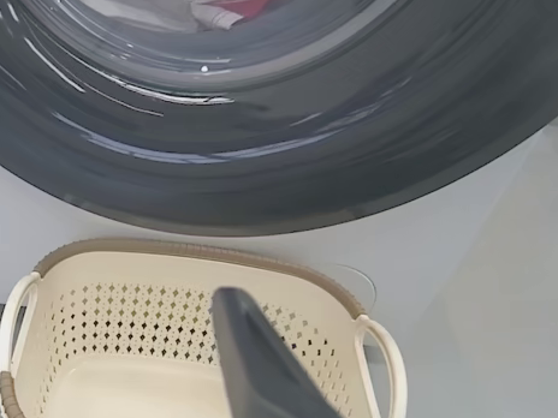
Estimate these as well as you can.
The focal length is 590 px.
Find the real distance, not the image one, between the clothes at 238,7 and pixel 4,226. Measure in inches.
10.8 in
Work out whether pixel 4,226 or pixel 366,58 is the more distant one.
pixel 4,226
how far away is the clothes at 238,7 from the camera in this shot
Measure in inches.
17.8 in
How far is pixel 451,414 away from pixel 366,58, in inches?
16.6 in
